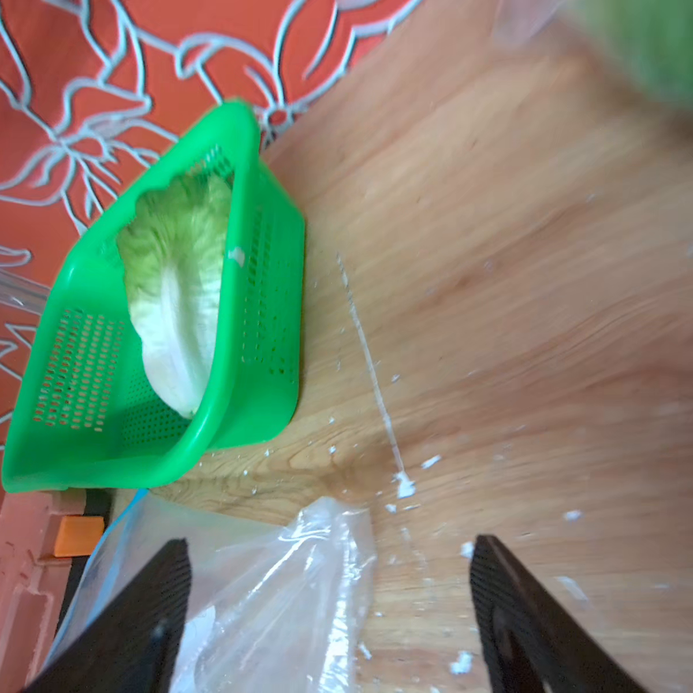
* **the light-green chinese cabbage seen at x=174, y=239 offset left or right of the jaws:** 12.9 centimeters to the left
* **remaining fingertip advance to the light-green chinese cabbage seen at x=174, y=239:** 24.4 centimeters
